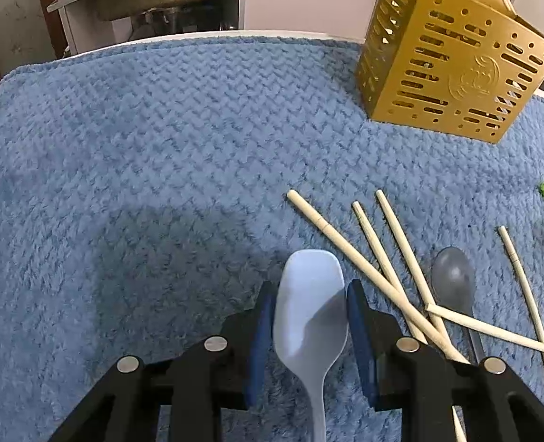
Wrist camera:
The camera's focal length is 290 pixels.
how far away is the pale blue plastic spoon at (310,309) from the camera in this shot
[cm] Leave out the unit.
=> 12.2
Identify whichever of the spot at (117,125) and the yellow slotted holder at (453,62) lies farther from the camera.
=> spot at (117,125)
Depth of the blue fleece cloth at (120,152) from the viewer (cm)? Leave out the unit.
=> 19.8
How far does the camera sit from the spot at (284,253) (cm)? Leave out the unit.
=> 16.5
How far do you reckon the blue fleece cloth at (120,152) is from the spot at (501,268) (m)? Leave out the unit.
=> 0.297
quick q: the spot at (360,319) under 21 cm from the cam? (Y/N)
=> Y
